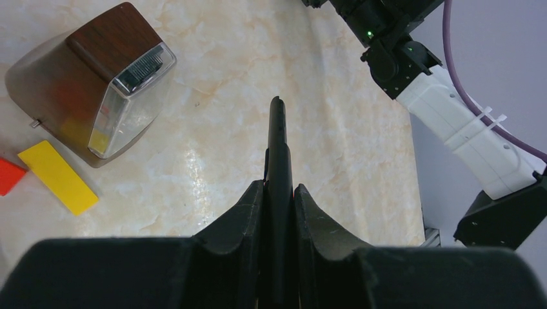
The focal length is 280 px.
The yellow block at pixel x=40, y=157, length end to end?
About 7.5 cm
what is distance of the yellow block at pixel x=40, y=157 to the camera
About 25.6 cm
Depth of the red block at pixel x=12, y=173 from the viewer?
About 23.7 cm
